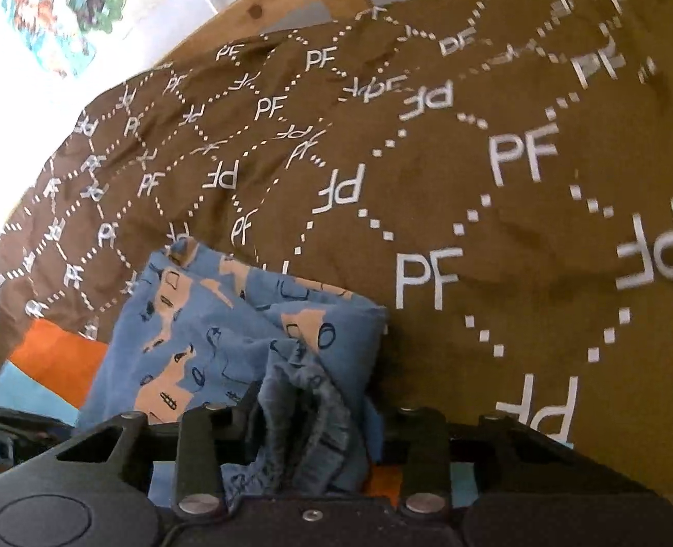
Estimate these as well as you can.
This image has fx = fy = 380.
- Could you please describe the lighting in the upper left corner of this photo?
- The upper left corner is very bright and looks washed out.
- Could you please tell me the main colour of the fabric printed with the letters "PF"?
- The fabric printed with "PF" is mainly brown.
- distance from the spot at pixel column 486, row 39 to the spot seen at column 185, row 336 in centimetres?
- 27.6 centimetres.
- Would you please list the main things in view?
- In view are a folded patterned cloth item, a large fabric printed with letters and dotted lines, and the dark gripper at the bottom edge.
